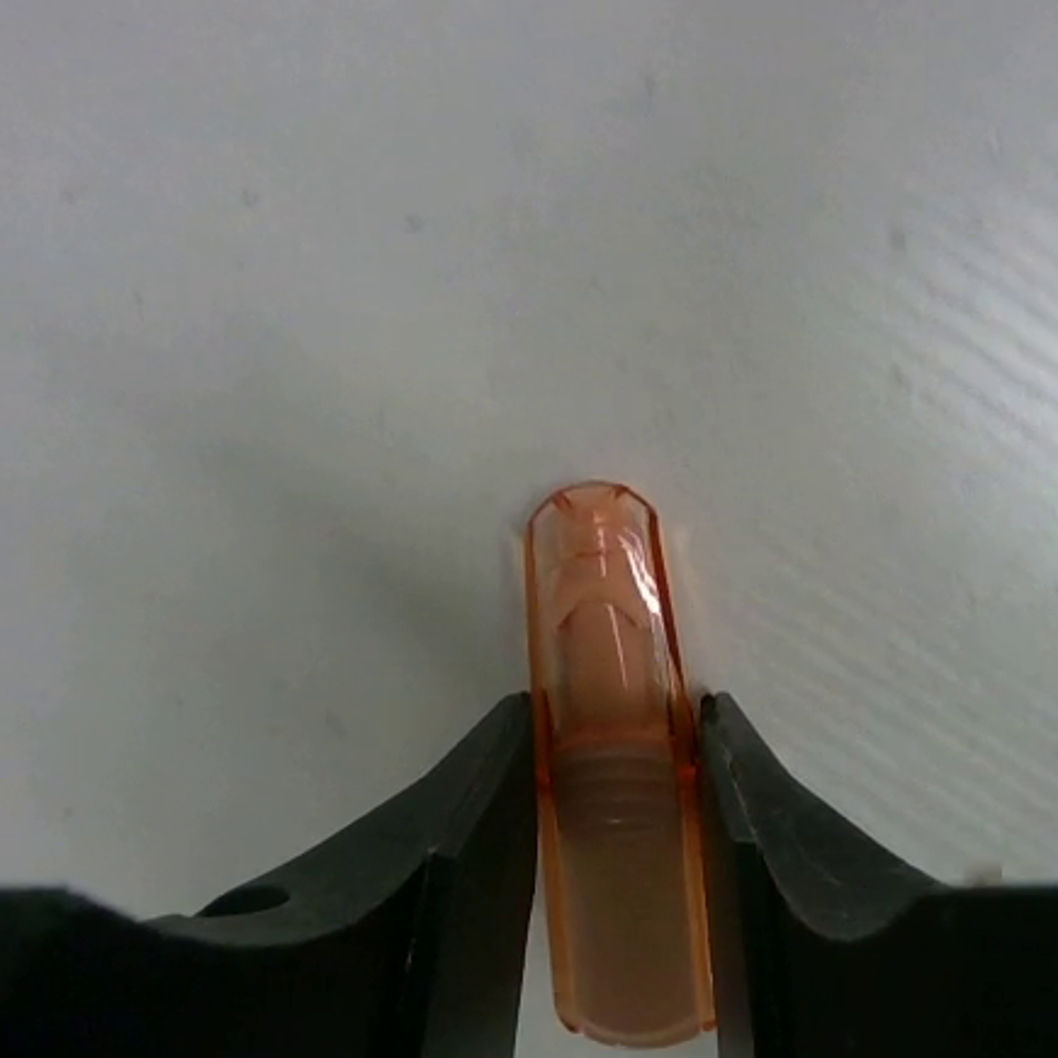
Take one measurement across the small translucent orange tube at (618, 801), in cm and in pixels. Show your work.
Physical size ≈ 8.3 cm
Endpoints: (596, 481), (635, 1047)
Size in the image = √((635 - 596)² + (1047 - 481)²) = 567 px
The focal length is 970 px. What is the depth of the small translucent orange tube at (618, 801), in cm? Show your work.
Depth = focal length · physical size / size in the image = 970 · 8.3 / 567 = 14.2 cm
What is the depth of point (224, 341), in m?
0.150
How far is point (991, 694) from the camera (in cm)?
14.7
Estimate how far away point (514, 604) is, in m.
0.151
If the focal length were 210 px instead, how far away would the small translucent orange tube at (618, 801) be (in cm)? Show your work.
Depth = focal length · physical size / size in the image = 210 · 8.3 / 567 = 3.1 cm
